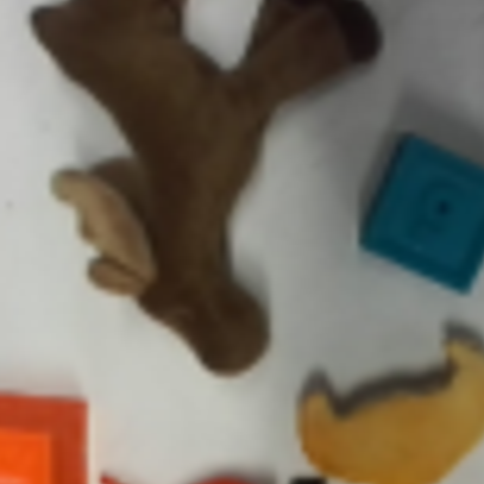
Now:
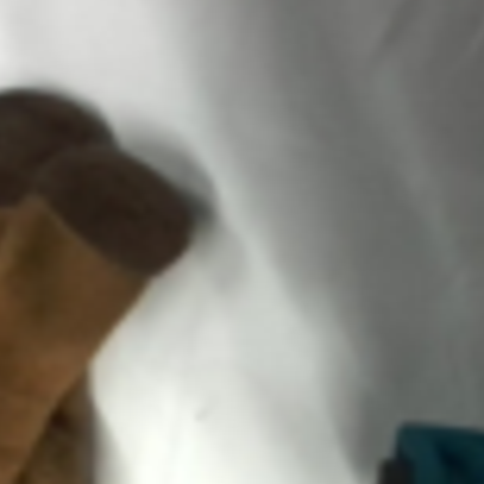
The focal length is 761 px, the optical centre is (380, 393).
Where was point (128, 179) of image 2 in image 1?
[366, 16]
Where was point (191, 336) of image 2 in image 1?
[334, 118]
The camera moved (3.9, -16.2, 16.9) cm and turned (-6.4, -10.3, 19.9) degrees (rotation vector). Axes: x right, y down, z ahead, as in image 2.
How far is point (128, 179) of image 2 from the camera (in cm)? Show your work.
In image 1: (366, 16)
Lens distortion: small
With the camera's turn undone = (366, 16) rotated by (6.4, 10.3, -19.9) degrees = (353, -88)
Parallax in y = -88 − 179 = -267 px
Pixels from centre = -88 − 393 = -481 px
Depth = (focal length × move down − pixels from centre × move ahead) / parallax = (761 × (-16.2) − (-481) × 16.9) / (-267) = (-12328.2 − (-8128.9)) / (-267) = -4199.3 / (-267) = 15.7 cm
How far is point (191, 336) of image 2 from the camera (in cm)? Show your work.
In image 1: (334, 118)
Lens distortion: small
With the camera's turn undone = (334, 118) rotated by (6.4, 10.3, -19.9) degrees = (360, 31)
Parallax in y = 31 − 336 = -305 px
Pixels from centre = 31 − 393 = -362 px
Depth = (focal length × move down − pixels from centre × move ahead) / parallax = (761 × (-16.2) − (-362) × 16.9) / (-305) = (-12328.2 − (-6117.8)) / (-305) = -6210.4 / (-305) = 20.4 cm
